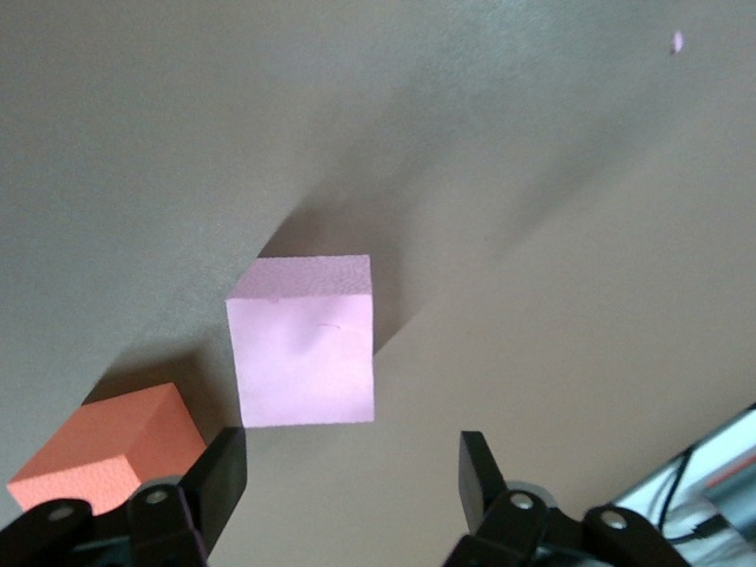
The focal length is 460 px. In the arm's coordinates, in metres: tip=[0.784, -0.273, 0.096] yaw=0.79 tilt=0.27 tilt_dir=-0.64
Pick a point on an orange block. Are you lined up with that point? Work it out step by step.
Orange block: pixel (122, 442)
Going straight down, the gripper lands at: (354, 396)
Offset right in the picture ≈ -0.112 m
Offset up in the picture ≈ -0.026 m
Picture right, in the arm's axes = (cos(yaw), sin(yaw)) = (cos(0.79), sin(0.79)) = (0.704, 0.710)
Picture up, in the arm's axes = (-sin(yaw), cos(yaw)) = (-0.710, 0.704)
Move = offset right × picture right + offset up × picture up = -0.112 × (0.704, 0.710) + (-0.026) × (-0.710, 0.704) = (-0.060, -0.098) m
Target = tip + move = (0.784, -0.273) + (-0.060, -0.098) = (0.724, -0.371) m
Length of the move = √((-0.060)² + (-0.098)²) = 0.115 m
Lined up (within 0.02 m)? 0.115 ≥ 0.02, so no
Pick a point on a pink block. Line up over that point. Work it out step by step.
Pink block: pixel (300, 312)
Going straight down, the gripper lands at: (354, 396)
Offset right in the picture ≈ -0.020 m
Offset up in the picture ≈ 0.040 m
Picture right, in the arm's axes = (cos(yaw), sin(yaw)) = (cos(0.79), sin(0.79)) = (0.704, 0.710)
Picture up, in the arm's axes = (-sin(yaw), cos(yaw)) = (-0.710, 0.704)
Move = offset right × picture right + offset up × picture up = -0.020 × (0.704, 0.710) + 0.040 × (-0.710, 0.704) = (-0.042, 0.014) m
Target = tip + move = (0.784, -0.273) + (-0.042, 0.014) = (0.742, -0.259) m
Length of the move = √((-0.042)² + 0.014²) = 0.044 m
Lined up before moving (within 0.02 m)? 0.044 ≥ 0.02, so no
